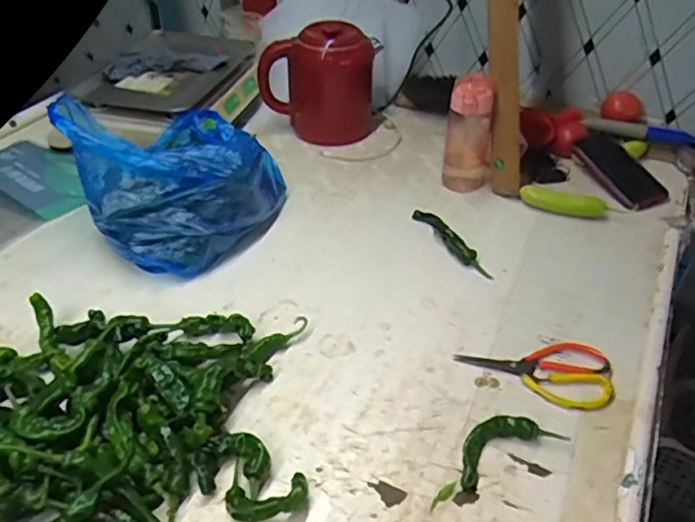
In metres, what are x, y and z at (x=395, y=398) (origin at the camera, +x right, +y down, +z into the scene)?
(0.054, 0.156, 0.684)

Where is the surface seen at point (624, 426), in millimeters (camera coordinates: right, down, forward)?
(297, 178, 647)

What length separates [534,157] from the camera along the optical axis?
3.616 ft

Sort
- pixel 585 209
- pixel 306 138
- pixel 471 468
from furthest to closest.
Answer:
pixel 306 138
pixel 585 209
pixel 471 468

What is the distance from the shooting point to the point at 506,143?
1046 mm

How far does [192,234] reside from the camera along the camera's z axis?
84.9cm

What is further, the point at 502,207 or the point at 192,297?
the point at 502,207

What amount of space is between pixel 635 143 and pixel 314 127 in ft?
2.073

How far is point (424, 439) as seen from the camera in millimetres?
642

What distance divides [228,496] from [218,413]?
9.2 centimetres

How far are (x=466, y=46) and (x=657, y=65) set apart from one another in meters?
0.409

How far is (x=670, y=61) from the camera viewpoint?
128.4 centimetres

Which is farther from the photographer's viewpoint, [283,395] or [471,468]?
[283,395]

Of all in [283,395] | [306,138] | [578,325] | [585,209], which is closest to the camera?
[283,395]

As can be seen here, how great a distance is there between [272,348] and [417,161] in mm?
549

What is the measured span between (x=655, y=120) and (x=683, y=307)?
0.435m

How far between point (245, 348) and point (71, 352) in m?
0.207

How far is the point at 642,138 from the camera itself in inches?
47.09

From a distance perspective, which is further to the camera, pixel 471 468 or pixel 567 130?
pixel 567 130

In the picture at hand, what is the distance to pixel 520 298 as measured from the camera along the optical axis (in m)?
0.823

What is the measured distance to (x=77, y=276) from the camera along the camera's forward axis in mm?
870

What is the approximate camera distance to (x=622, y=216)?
3.263ft

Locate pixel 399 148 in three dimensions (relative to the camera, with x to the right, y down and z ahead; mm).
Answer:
(102, -223, 1191)
